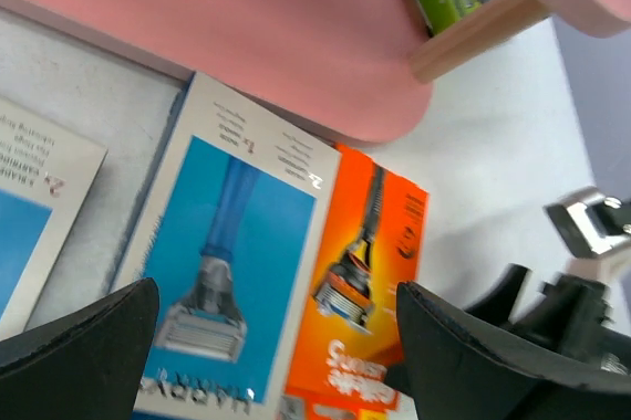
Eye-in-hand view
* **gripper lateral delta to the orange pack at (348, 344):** 4 cm to the right
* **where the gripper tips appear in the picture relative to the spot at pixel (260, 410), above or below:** Above
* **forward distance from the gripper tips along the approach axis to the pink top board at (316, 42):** 23 cm
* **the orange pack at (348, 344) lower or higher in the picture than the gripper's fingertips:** Lower
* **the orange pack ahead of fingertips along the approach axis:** 5 cm
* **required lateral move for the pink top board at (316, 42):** Right
